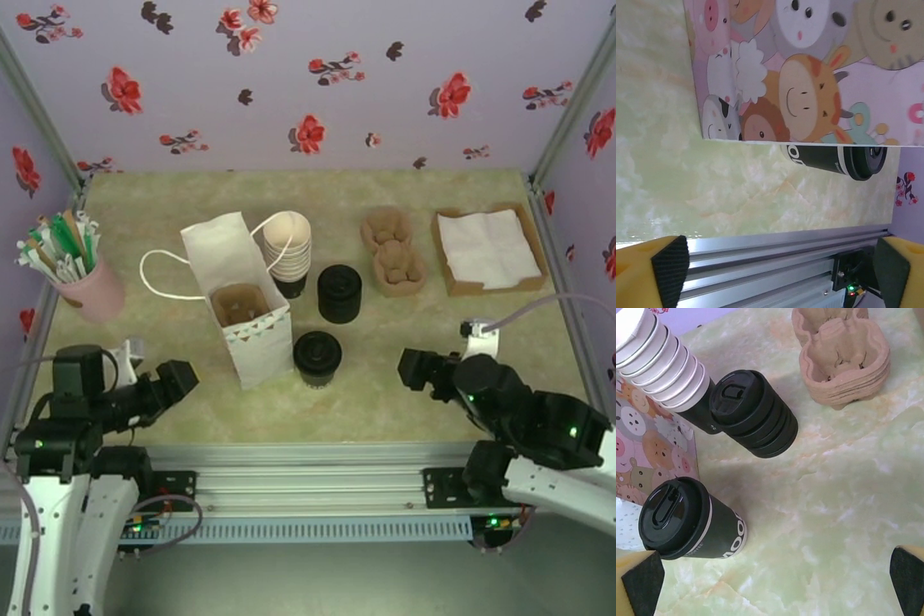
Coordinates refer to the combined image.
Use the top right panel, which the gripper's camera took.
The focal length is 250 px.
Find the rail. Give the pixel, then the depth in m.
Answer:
(764,256), 0.347 m

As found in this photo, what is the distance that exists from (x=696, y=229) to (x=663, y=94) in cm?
13.8

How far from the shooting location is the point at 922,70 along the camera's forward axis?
0.373ft

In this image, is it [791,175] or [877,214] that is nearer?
[791,175]

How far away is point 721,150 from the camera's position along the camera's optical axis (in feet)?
0.911

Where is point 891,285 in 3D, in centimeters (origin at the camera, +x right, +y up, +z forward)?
(3.9, -4.2, 7.9)

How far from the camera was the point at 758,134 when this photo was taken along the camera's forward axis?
205 millimetres

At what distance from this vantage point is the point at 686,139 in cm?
24.7

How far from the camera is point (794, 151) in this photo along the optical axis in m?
0.335

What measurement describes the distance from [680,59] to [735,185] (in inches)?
5.65

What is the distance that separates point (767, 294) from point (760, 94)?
291 millimetres

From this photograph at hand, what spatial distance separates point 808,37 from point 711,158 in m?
0.165

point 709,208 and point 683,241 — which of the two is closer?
point 683,241

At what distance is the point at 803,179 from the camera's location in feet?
1.292

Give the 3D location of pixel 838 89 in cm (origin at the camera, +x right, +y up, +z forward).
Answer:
(4.0, 3.8, 14.5)

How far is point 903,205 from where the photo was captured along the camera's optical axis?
2.620ft

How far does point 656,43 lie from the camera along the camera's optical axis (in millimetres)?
220

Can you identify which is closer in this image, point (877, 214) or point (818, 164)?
point (818, 164)
